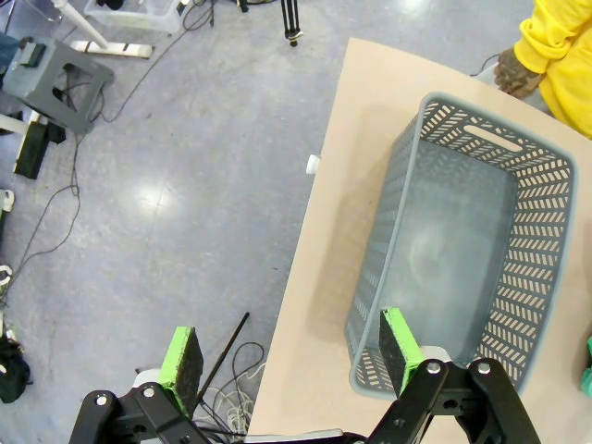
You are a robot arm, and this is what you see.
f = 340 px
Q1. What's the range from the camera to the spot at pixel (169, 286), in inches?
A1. Estimated at 51.3 in.

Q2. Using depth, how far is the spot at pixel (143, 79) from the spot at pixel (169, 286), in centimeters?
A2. approx 93.0 cm

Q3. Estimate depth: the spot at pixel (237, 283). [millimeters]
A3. Looks like 1301 mm.

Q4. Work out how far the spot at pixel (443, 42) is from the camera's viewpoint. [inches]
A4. Close to 51.0 in.

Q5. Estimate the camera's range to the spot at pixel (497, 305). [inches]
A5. That's 15.7 in.

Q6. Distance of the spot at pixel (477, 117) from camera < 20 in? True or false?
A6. true

